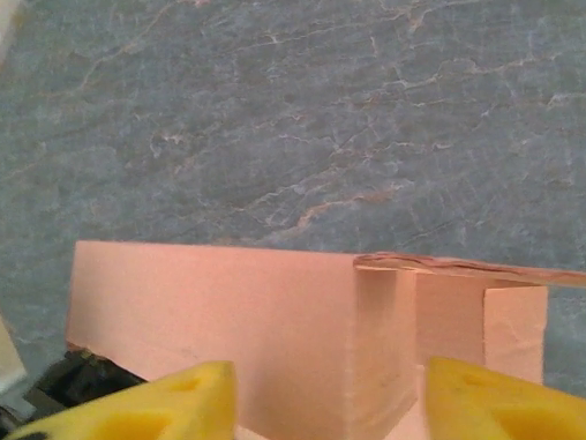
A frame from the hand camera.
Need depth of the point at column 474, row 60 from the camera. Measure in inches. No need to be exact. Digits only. 14
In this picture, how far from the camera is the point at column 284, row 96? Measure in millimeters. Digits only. 420
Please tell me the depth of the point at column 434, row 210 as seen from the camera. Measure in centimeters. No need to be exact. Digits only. 34
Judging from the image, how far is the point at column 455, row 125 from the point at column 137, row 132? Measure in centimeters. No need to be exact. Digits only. 31
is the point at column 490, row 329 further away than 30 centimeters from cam no
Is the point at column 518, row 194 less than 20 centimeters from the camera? no
